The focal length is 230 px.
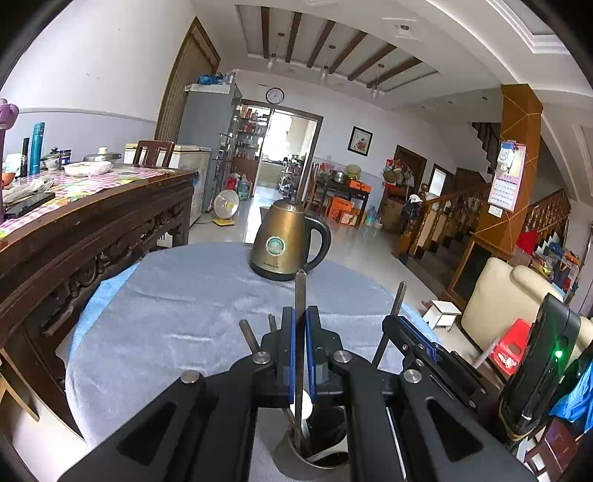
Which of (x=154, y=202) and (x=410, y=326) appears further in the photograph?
(x=154, y=202)

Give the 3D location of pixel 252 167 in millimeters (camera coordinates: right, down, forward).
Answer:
(-889, -1807, 4401)

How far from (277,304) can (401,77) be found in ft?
12.78

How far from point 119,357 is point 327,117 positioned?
16.528 feet

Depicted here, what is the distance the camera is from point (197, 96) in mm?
2242

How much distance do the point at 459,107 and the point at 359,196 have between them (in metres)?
2.81

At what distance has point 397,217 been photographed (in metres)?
4.68

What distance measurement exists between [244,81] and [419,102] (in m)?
3.58

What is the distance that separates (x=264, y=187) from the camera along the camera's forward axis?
4929 mm

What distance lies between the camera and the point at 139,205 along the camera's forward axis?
19.99 inches

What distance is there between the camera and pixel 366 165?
4663mm

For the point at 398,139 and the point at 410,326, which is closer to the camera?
the point at 410,326

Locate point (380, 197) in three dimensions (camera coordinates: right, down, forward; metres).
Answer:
(1.967, -1.339, 4.966)

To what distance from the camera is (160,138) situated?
2.04 metres

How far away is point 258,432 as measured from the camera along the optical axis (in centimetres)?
24.2

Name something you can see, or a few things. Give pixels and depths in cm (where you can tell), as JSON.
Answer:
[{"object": "dark carved wooden sideboard", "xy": [85, 237]}, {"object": "handle", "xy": [399, 295]}, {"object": "cream sofa", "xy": [500, 297]}, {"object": "grey cloth", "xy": [178, 297], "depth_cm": 45.2}, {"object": "steel utensil cup", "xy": [297, 456]}, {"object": "brass electric kettle", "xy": [287, 245], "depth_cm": 60.9}]

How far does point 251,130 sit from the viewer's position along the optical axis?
415.7 centimetres

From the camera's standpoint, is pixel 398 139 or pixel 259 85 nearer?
pixel 259 85
